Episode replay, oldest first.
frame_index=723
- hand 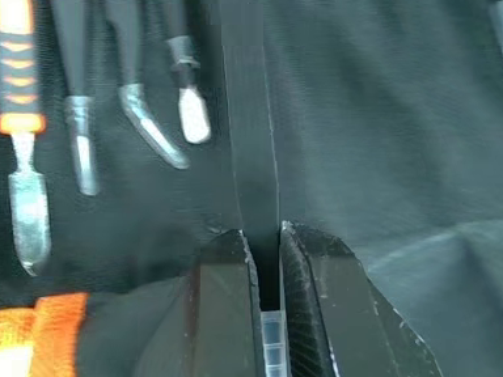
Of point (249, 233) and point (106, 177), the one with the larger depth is point (106, 177).
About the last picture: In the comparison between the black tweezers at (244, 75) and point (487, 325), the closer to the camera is the black tweezers at (244, 75).
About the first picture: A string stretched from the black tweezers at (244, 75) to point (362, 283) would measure 49 mm.
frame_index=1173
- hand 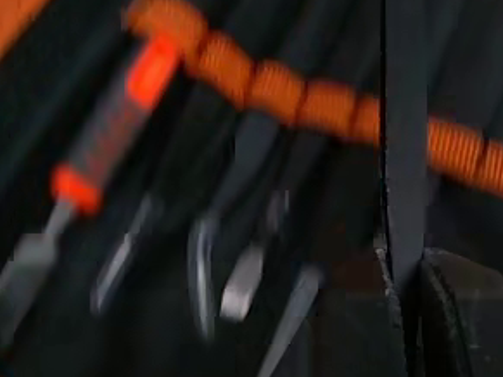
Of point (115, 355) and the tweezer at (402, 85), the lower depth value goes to the tweezer at (402, 85).
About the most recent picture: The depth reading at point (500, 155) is 162 mm.
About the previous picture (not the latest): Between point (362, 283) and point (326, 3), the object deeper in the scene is point (326, 3).
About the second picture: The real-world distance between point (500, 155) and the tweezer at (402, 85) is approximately 63 mm.
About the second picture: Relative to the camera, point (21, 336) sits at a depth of 149 mm.
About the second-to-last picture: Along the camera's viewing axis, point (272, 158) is 99 mm out.
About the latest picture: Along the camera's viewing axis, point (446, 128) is 165 mm out.
